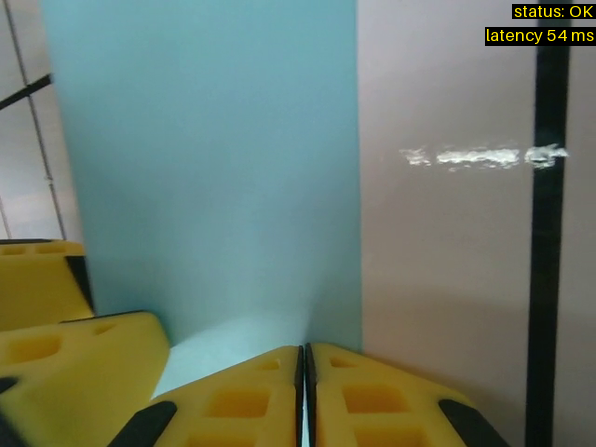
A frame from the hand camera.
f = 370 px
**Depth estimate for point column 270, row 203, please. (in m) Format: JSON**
{"result_m": 0.09}

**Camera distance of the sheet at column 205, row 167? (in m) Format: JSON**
{"result_m": 0.09}

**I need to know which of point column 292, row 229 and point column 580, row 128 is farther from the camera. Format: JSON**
{"result": "point column 292, row 229"}

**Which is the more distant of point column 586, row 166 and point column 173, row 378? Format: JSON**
{"result": "point column 173, row 378"}

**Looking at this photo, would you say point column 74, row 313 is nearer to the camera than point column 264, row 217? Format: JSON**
{"result": false}

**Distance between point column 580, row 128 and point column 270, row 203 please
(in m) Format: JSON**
{"result_m": 0.06}

